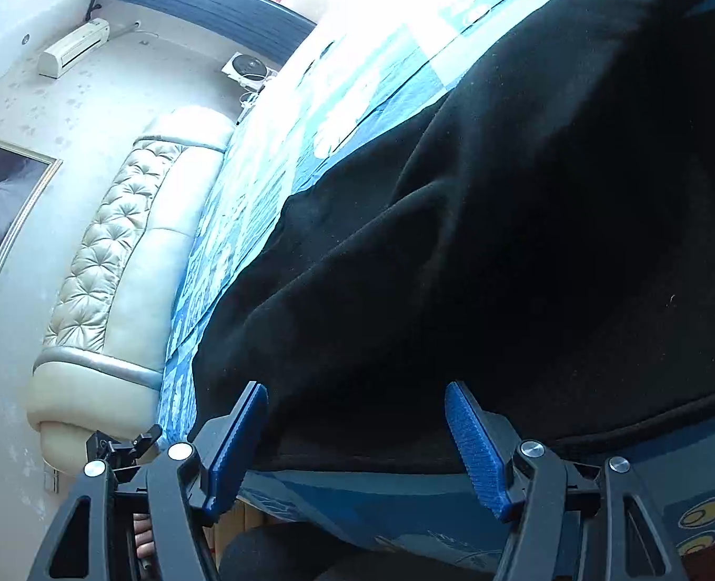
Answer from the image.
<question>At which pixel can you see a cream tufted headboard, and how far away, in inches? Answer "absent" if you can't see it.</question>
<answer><128, 262>, 41.9 in</answer>
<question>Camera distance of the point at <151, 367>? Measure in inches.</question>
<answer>37.0 in from the camera.</answer>
